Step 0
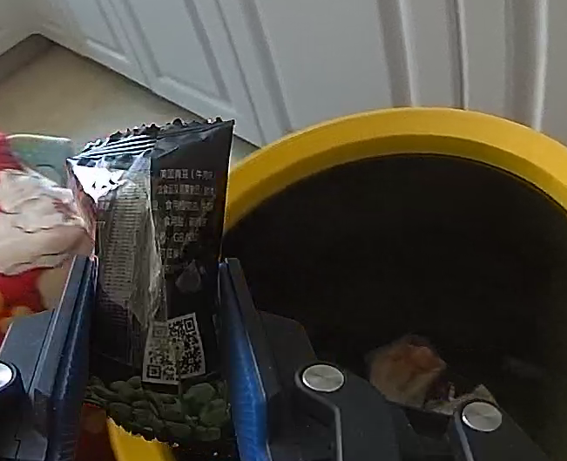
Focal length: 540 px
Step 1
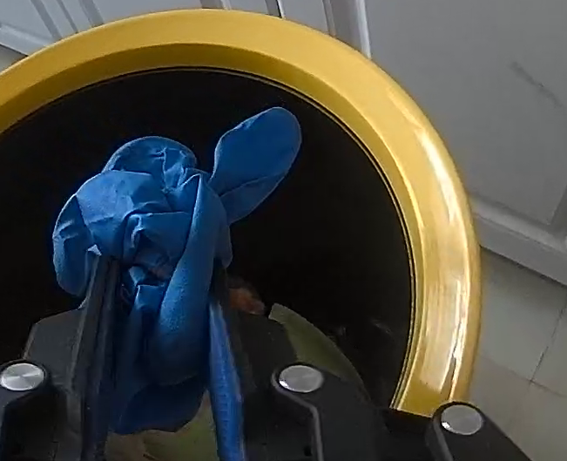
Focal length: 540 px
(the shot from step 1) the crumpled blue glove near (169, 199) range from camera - 11.7 cm
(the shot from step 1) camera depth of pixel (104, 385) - 8.6 cm
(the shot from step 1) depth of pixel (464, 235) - 15.2 cm
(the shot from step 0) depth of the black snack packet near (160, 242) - 10.3 cm
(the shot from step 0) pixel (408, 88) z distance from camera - 58.6 cm
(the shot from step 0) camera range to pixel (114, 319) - 10.2 cm
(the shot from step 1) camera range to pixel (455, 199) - 15.8 cm
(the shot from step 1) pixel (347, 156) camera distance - 21.4 cm
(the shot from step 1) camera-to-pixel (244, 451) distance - 7.4 cm
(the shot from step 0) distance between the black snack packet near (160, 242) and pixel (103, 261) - 1.3 cm
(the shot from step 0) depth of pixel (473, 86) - 51.1 cm
